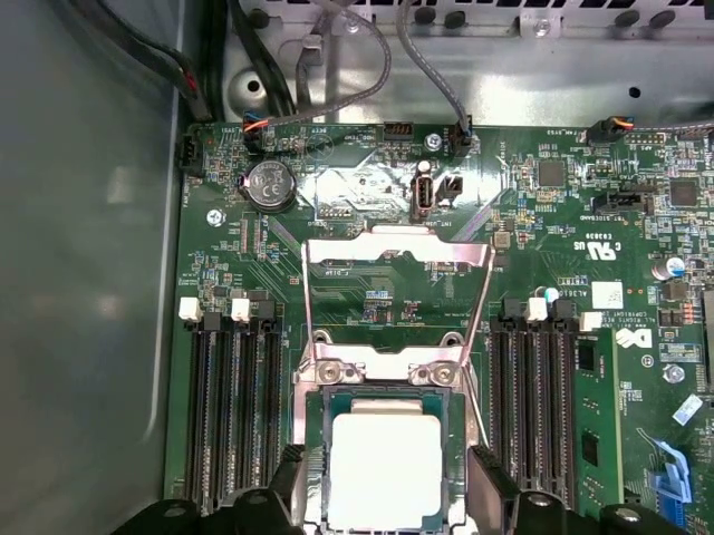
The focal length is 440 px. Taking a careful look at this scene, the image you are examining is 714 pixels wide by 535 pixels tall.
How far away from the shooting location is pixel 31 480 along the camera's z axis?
112 millimetres

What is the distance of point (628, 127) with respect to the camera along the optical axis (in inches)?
6.83

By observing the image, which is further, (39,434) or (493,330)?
(493,330)

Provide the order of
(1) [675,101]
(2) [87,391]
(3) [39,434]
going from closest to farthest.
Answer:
1. (3) [39,434]
2. (2) [87,391]
3. (1) [675,101]

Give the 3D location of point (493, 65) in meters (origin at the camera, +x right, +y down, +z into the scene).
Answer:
(0.067, -0.101, 0.213)

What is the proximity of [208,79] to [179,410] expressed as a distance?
155 millimetres

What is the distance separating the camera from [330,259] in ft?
0.62

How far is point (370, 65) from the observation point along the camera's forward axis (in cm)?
21.5

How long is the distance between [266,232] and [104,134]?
72 mm

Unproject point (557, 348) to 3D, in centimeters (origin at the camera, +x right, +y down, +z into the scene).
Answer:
(8.2, 3.1, 17.9)

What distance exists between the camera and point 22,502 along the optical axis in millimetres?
109

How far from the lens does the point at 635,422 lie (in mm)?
182

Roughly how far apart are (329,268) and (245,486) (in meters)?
0.10

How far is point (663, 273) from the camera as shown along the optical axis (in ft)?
0.61

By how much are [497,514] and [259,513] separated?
5.6cm

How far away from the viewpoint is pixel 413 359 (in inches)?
7.10

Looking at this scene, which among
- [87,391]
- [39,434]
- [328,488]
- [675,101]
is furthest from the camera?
[675,101]

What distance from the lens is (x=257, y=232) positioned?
191mm

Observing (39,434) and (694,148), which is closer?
(39,434)

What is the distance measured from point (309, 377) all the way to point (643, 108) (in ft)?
0.66

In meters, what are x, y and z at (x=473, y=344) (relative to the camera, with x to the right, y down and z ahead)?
(0.049, 0.030, 0.185)

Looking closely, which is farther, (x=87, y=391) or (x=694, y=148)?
(x=694, y=148)

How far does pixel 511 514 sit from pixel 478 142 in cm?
15.0
